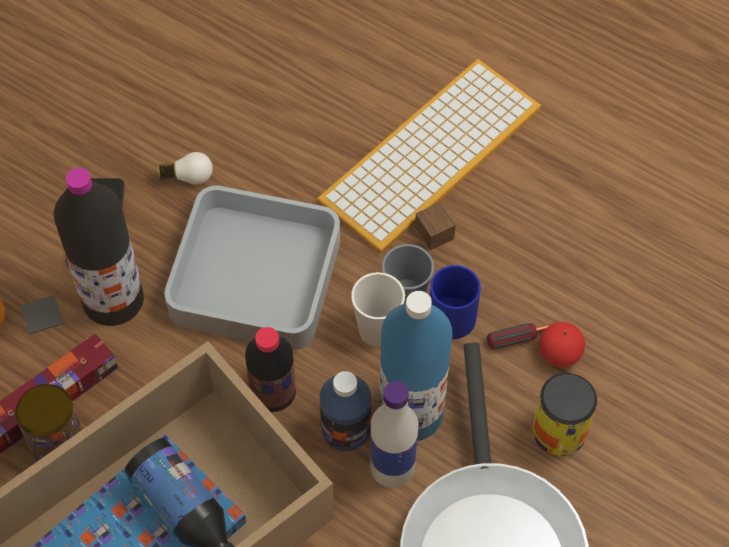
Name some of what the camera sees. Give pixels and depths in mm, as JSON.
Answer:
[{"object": "bin", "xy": [253, 266], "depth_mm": 2194}, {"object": "block", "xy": [435, 226], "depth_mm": 2186}]

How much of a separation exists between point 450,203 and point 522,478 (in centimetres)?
45.8

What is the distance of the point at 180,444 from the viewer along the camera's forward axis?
205.4 centimetres

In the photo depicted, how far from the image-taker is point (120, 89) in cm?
235.5

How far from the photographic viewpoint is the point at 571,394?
6.479 feet

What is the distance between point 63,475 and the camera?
77.30 inches

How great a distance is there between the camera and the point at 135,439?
2034mm

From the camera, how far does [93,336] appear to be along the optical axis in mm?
2092

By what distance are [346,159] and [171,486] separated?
61.6cm

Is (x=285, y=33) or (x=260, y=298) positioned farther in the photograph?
(x=285, y=33)

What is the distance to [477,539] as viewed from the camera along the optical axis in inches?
78.25

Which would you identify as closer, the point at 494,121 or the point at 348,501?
the point at 348,501

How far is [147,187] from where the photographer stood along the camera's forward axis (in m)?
2.265

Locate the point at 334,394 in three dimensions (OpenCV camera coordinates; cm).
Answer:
(-3.9, 15.6, 195.8)

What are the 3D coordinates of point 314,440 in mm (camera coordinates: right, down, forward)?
(-68, 226, 2061)

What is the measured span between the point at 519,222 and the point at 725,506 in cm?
50.7

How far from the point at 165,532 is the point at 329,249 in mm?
463

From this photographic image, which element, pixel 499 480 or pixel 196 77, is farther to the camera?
pixel 196 77
